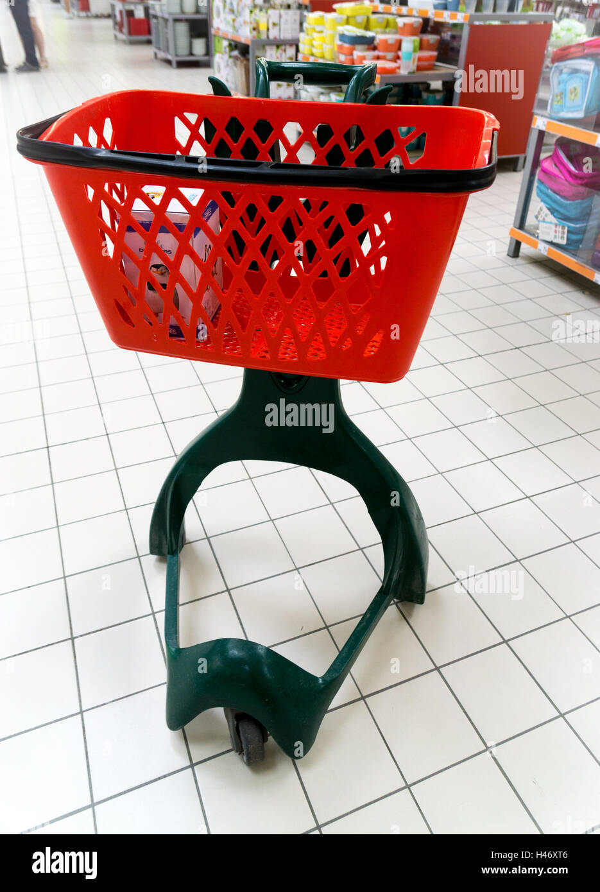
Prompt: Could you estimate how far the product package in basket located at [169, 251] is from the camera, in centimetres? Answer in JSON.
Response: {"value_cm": 94.4}

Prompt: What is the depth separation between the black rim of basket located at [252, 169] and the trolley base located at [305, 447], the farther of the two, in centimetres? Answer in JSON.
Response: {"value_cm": 41.2}

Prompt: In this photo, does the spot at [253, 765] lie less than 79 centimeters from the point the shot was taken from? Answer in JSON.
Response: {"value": false}

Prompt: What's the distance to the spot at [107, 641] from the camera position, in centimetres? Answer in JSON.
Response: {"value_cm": 129.7}

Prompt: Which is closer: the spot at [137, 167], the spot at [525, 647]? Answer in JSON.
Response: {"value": "spot at [137, 167]"}

